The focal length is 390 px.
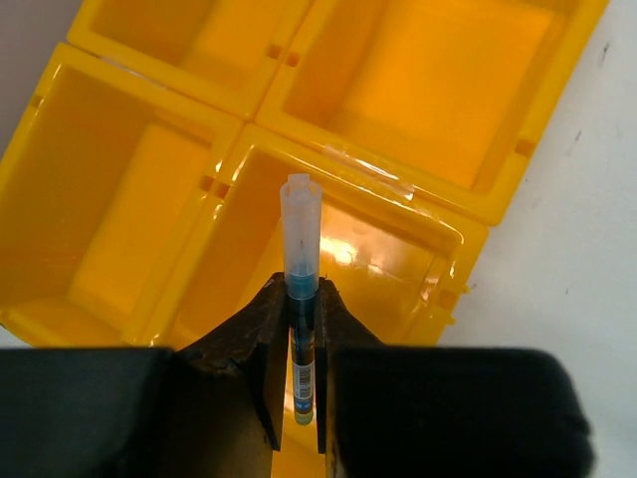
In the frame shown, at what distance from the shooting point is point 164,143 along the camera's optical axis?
276 millimetres

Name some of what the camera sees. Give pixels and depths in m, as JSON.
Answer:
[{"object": "yellow tray", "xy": [418, 90], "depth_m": 0.246}, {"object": "blue pen", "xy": [300, 249], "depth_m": 0.113}]

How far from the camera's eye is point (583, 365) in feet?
0.712

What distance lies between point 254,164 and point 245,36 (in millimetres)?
139

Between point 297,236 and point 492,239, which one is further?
point 492,239

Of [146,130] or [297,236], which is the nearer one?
[297,236]

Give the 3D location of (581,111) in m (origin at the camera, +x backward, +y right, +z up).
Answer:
(-0.231, 0.157, 0.079)

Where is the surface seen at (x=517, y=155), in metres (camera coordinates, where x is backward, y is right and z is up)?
(-0.160, 0.082, 0.036)

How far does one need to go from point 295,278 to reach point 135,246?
0.193m

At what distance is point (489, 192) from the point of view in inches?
6.32

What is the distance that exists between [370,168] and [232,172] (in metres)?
0.064

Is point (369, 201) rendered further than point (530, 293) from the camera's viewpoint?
No

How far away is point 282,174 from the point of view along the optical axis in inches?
7.67

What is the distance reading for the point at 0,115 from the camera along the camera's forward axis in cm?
27.6

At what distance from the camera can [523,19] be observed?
23.9cm

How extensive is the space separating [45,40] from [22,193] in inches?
5.45

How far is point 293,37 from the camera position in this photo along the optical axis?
7.23 inches

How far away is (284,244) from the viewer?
0.115 metres
